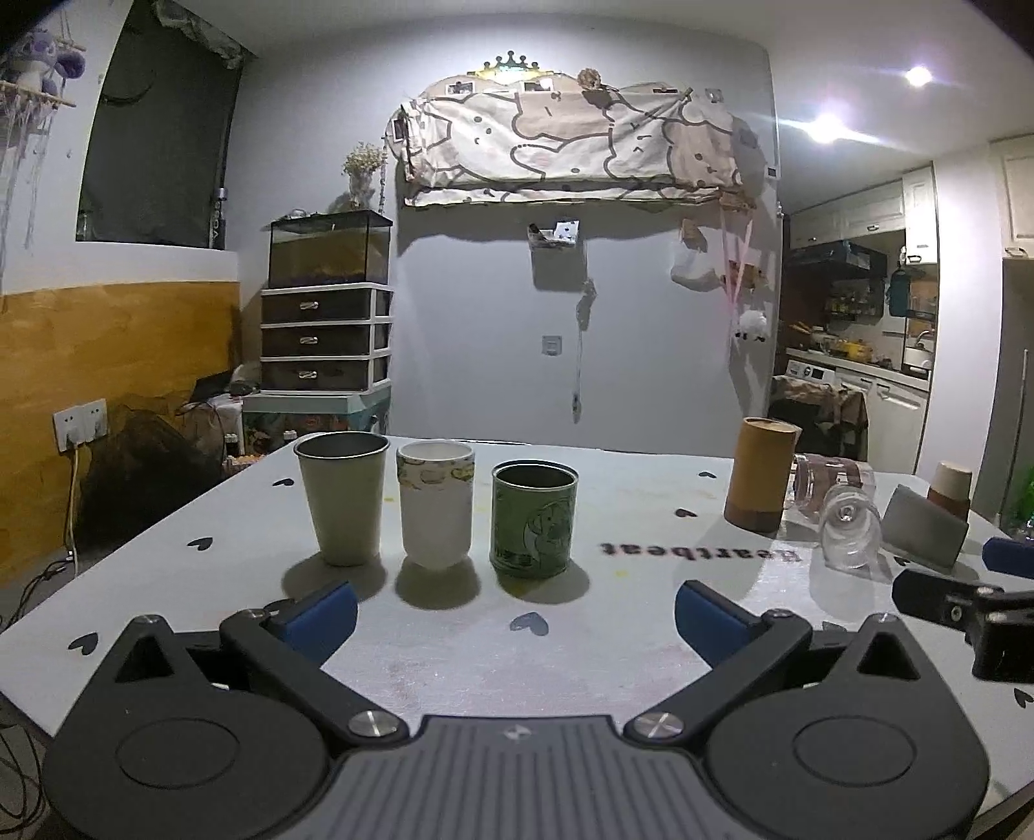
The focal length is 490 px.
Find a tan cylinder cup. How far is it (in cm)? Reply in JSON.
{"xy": [761, 473], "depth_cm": 49.0}
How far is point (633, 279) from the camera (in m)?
1.24
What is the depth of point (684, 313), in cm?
125.3
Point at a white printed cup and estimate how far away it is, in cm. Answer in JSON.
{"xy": [435, 504], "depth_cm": 38.3}
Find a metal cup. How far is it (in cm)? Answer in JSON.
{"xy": [341, 498], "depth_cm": 37.7}
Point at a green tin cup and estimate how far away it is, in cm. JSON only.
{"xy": [534, 519], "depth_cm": 38.8}
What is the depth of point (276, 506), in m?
0.51
